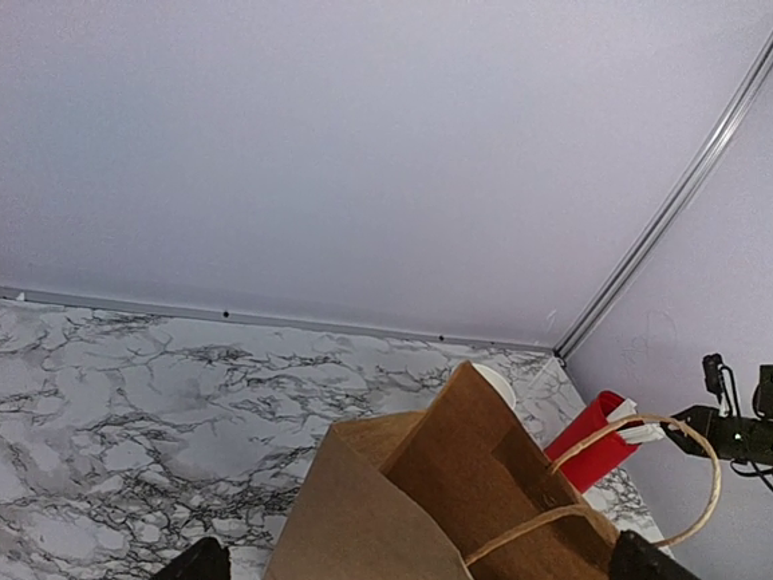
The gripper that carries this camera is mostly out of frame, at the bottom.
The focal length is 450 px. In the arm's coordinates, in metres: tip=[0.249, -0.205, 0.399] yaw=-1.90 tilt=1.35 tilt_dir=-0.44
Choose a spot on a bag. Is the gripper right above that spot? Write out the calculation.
Bag: at (401, 523)
Spot straight below the gripper: below the image
Gap right in the image ≈ 0.037 m
Gap up in the image ≈ 0.067 m
Image right, in the arm's axes = (cos(yaw), sin(yaw)) = (cos(-1.90), sin(-1.90)) = (-0.323, -0.946)
Image up, in the arm's axes = (-sin(yaw), cos(yaw)) = (0.946, -0.323)
Move = gap right × image right + gap up × image up = 0.037 × (-0.323, -0.946) + 0.067 × (0.946, -0.323) = (0.051, -0.057) m
Target = tip + move = (0.249, -0.205) + (0.051, -0.057) = (0.300, -0.262) m
Length of the move = √(0.051² + (-0.057)²) = 0.076 m
Lined up (within 0.02 m)? 0.076 ≥ 0.02, so no
